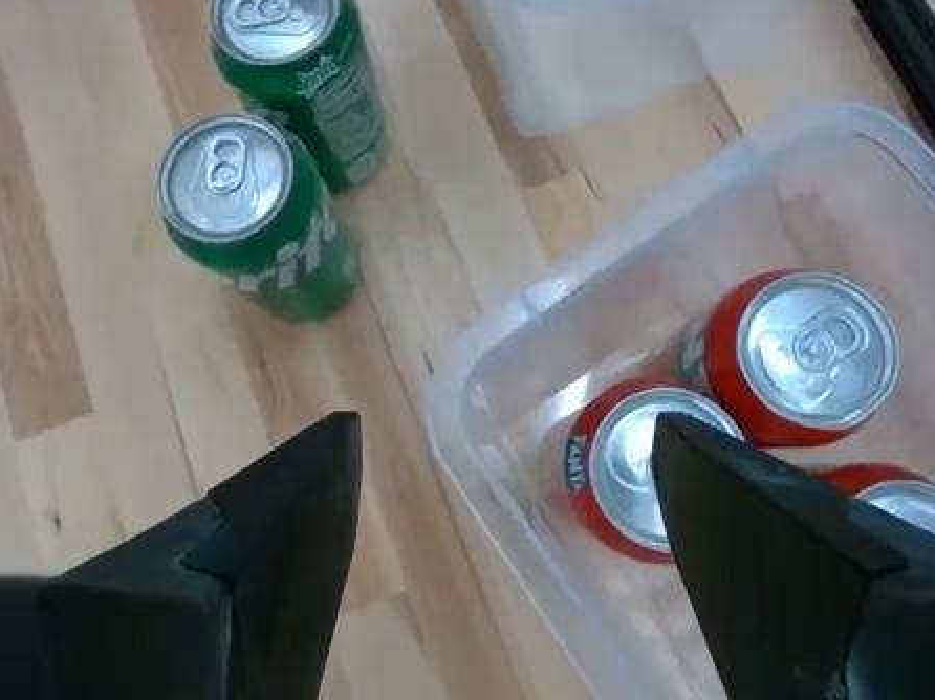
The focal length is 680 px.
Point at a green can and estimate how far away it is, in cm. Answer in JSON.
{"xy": [254, 225], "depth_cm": 25.6}
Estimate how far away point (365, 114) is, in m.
0.329
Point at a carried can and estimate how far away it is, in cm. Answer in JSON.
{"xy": [791, 353], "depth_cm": 23.3}
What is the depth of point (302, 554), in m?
0.075
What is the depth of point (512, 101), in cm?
39.3
